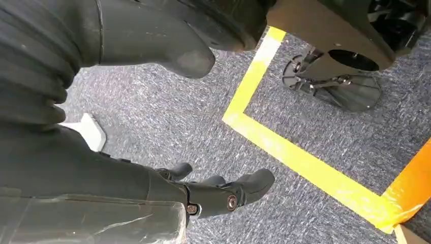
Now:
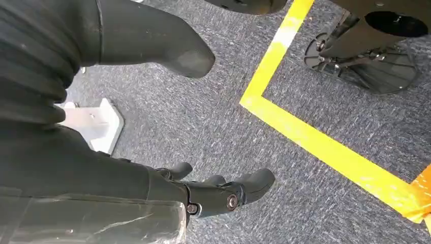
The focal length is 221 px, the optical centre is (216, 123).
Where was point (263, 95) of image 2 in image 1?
[244, 112]
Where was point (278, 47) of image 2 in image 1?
[259, 65]
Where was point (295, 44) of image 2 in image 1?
[273, 65]
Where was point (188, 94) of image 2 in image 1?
[172, 110]
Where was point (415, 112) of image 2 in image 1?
[382, 129]
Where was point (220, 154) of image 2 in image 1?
[204, 170]
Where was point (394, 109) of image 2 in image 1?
[364, 126]
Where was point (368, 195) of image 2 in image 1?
[344, 208]
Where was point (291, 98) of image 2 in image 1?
[271, 115]
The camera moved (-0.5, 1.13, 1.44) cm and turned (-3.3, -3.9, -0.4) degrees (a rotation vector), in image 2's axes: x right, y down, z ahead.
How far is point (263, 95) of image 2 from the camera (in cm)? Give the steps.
Same point in image 1: (244, 112)
Lens distortion: small
Without the rotation = (244, 112) rotated by (3.3, 3.9, 0.4) degrees = (260, 99)
Parallax in y = 99 - 95 = 4 px, too small to triangulate
Depth by eye: about 67.4 cm
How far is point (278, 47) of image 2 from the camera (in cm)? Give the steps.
Same point in image 1: (259, 65)
Lens distortion: small
Without the rotation = (259, 65) rotated by (3.3, 3.9, 0.4) degrees = (276, 50)
Parallax in y = 50 - 47 = 3 px, too small to triangulate
Depth by eye: about 65.8 cm
